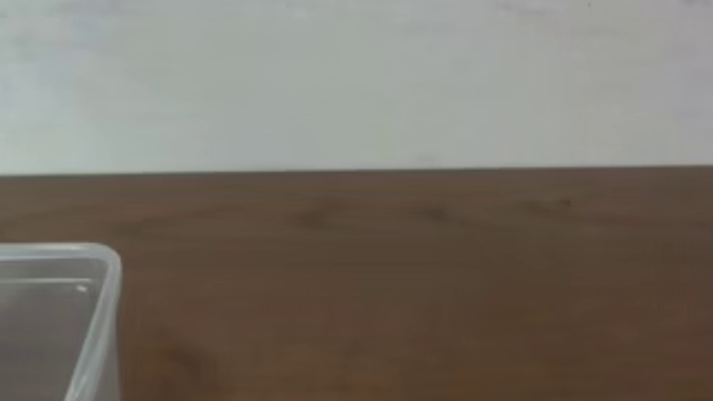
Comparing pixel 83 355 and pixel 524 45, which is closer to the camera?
pixel 83 355

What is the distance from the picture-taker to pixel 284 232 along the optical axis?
523mm

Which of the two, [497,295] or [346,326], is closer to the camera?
[346,326]

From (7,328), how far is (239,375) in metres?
0.125

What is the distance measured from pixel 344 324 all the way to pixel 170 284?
0.117 meters

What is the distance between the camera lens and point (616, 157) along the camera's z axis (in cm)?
64.3

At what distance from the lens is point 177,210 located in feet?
1.805

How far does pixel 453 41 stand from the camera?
0.590 m

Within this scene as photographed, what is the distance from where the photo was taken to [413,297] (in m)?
0.454

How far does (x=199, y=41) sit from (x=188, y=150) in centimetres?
9.2

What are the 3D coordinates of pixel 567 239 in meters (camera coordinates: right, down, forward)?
(0.140, 0.028, 0.533)

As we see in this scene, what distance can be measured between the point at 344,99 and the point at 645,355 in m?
0.297

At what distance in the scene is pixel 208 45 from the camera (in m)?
0.571

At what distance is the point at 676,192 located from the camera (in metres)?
0.609

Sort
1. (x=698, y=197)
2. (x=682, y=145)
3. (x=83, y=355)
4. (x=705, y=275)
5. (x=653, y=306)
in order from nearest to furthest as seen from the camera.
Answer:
(x=83, y=355) < (x=653, y=306) < (x=705, y=275) < (x=698, y=197) < (x=682, y=145)

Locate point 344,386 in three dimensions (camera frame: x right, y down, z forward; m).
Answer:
(-0.007, 0.096, 0.372)

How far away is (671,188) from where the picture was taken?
2.027ft

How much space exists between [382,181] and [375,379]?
257 mm

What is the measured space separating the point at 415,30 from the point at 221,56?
0.149 m

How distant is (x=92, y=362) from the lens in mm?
223

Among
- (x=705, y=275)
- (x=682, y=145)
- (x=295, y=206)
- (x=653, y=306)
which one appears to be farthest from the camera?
(x=682, y=145)

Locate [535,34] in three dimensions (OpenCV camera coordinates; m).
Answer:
(0.129, -0.122, 0.594)
